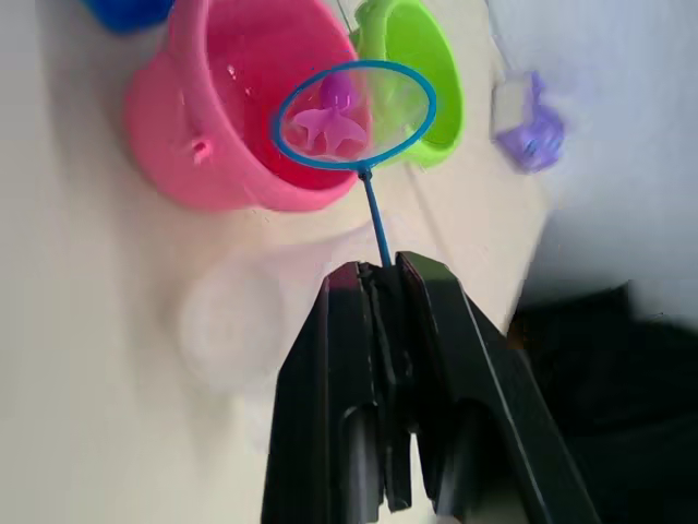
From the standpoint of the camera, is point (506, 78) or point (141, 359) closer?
point (141, 359)

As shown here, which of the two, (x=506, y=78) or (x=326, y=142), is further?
(x=506, y=78)

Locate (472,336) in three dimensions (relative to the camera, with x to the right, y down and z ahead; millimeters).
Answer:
(18, 12, 63)

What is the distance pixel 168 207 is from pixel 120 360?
8.7 cm

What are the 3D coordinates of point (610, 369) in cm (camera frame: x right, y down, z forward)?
(51.3, 21.8, 83.0)

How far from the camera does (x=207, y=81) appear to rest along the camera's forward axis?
176 millimetres

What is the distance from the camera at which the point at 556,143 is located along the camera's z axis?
713 mm

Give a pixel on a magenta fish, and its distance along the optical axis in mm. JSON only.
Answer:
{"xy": [327, 122], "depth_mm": 190}

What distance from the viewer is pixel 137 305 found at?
227 millimetres

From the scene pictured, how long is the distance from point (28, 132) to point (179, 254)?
9.1 centimetres

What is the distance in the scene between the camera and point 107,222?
8.68 inches

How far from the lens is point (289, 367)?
2.51 inches

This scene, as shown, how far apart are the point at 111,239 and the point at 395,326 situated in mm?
201

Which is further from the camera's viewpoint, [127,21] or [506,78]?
[506,78]

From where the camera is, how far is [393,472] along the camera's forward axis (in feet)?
0.213

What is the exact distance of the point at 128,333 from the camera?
0.222 meters

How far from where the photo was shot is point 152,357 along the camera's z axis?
0.752 feet

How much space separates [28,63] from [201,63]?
0.324 feet
